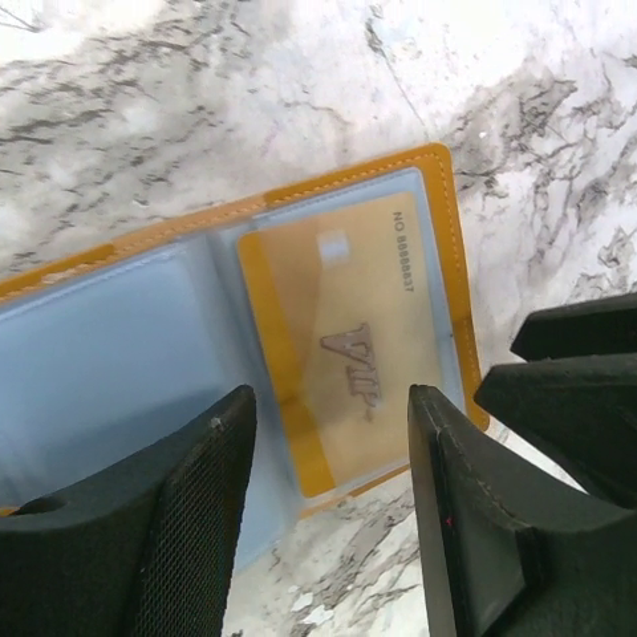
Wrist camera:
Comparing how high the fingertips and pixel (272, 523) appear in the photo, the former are higher.
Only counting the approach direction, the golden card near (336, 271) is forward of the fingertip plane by 3 cm.
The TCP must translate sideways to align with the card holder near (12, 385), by 7 cm to the left.
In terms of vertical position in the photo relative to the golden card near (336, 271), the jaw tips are further down.
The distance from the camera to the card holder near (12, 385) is 12 cm.
